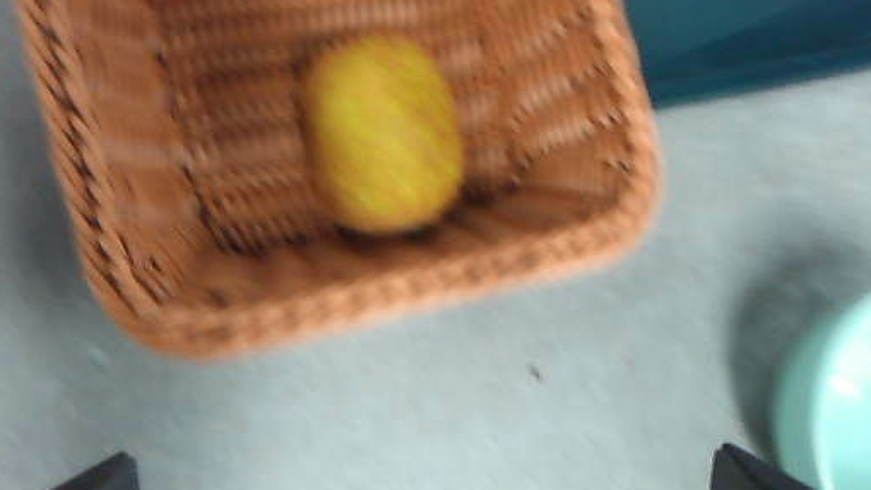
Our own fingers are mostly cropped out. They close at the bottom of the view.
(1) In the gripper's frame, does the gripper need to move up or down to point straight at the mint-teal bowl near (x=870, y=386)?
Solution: It's down.
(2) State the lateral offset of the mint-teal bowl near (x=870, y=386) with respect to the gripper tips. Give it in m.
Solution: Something like 0.204 m to the right.
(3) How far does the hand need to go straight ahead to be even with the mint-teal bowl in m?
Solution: Something like 0.219 m.
